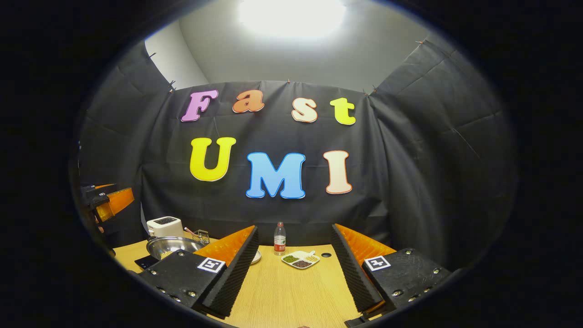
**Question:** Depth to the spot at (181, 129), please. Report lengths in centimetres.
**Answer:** Roughly 86.6 centimetres.

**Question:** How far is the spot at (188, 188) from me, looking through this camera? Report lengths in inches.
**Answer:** Its depth is about 30.6 inches.

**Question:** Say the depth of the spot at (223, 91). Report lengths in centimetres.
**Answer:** Depth: 99.7 centimetres.

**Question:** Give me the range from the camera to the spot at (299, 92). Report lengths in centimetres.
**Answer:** Somewhere near 104.3 centimetres.

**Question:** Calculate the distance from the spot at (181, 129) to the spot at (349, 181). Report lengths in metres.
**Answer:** Around 1.290 metres.

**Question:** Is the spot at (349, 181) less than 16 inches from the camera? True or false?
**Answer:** false

